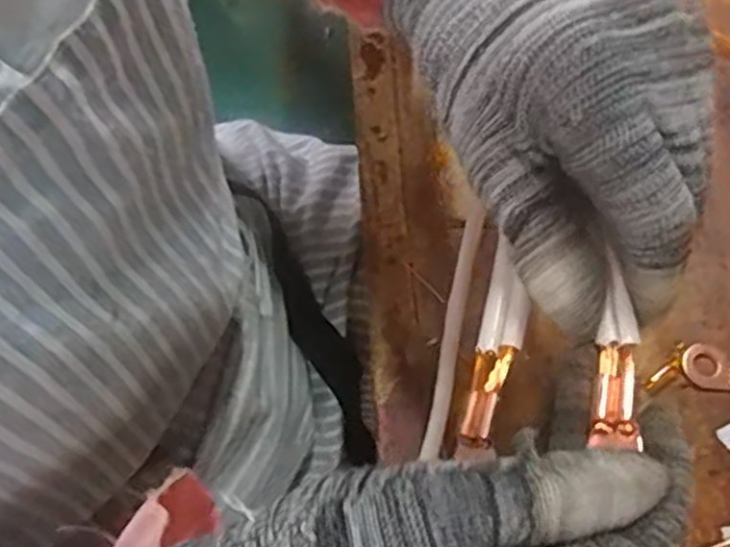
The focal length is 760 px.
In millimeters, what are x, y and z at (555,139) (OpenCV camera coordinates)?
(48, -33, 189)

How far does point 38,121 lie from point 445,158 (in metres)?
0.19

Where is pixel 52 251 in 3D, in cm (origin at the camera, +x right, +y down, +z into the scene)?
(-8.4, -0.6, 21.5)

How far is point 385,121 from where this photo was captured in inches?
14.09

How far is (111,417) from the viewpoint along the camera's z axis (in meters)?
0.27

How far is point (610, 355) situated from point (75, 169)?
0.15 meters

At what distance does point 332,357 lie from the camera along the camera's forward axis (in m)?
0.43

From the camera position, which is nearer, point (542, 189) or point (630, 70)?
point (630, 70)

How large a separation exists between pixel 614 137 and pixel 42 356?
0.16 meters

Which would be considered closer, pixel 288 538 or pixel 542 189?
pixel 288 538

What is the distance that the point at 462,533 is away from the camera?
16.2 cm

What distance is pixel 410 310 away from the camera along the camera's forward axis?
0.31m

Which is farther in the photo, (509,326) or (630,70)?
(509,326)

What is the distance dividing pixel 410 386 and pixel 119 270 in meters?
0.12

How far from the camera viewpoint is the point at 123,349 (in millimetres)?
252

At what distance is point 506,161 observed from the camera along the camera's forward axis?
0.21 meters

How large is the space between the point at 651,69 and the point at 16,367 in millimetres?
181

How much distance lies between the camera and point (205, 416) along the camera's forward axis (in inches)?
14.02

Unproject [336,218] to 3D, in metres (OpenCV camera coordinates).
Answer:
(-0.016, -0.032, 0.456)

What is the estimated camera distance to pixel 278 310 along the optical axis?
1.363 ft

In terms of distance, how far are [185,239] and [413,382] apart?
0.335ft
